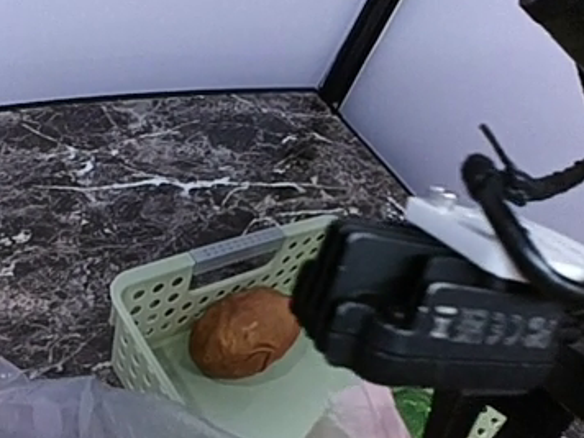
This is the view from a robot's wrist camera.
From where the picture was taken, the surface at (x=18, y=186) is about 45.4 centimetres away.
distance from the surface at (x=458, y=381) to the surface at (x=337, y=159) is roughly 58.8 centimetres
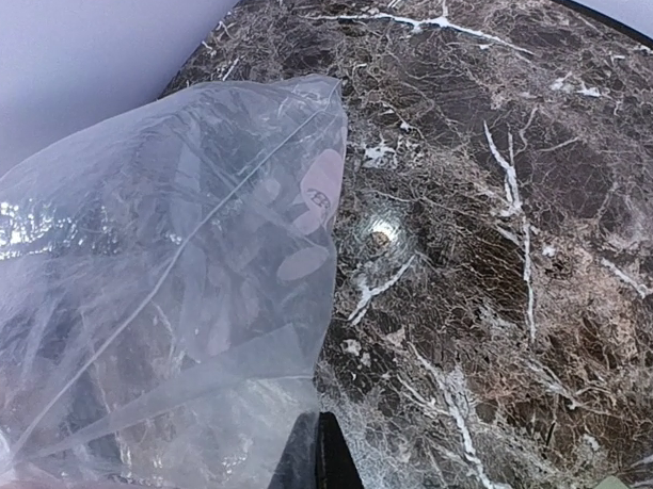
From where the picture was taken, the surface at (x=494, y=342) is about 22.5 centimetres away.
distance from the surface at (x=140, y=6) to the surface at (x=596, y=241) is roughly 64.2 centimetres
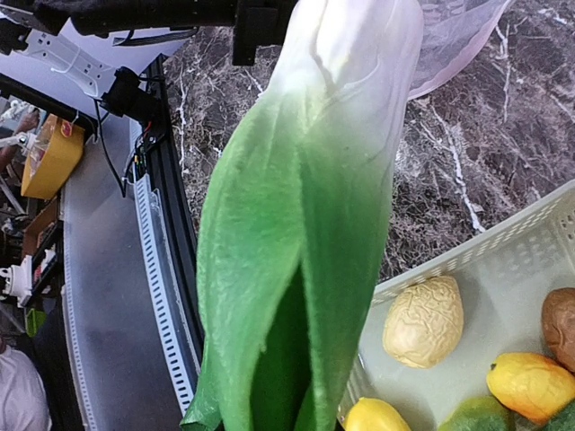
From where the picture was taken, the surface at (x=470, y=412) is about 18.4 centimetres away.
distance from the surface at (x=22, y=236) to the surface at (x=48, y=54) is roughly 300.0 centimetres
